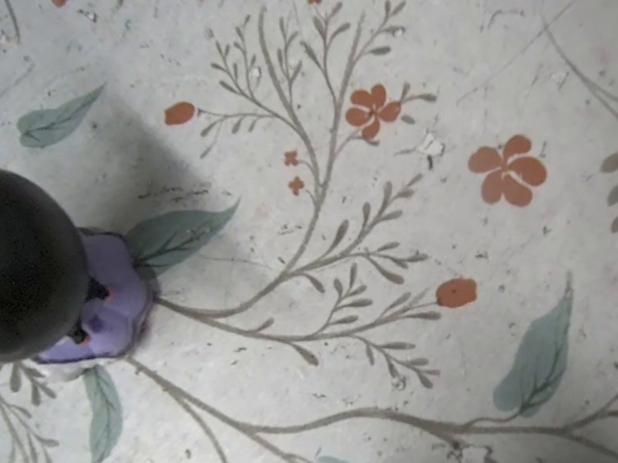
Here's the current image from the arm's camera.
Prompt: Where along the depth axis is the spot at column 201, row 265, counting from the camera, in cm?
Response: Around 15.3 centimeters.

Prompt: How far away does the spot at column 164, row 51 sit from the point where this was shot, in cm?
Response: The depth is 16.9 centimeters.

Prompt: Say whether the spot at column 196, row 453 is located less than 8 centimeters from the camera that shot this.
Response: Nope

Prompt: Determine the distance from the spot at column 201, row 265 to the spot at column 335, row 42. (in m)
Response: I'd say 0.062 meters.

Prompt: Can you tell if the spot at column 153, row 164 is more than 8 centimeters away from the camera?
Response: Yep

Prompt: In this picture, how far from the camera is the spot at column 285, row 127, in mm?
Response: I'd estimate 154 millimeters.

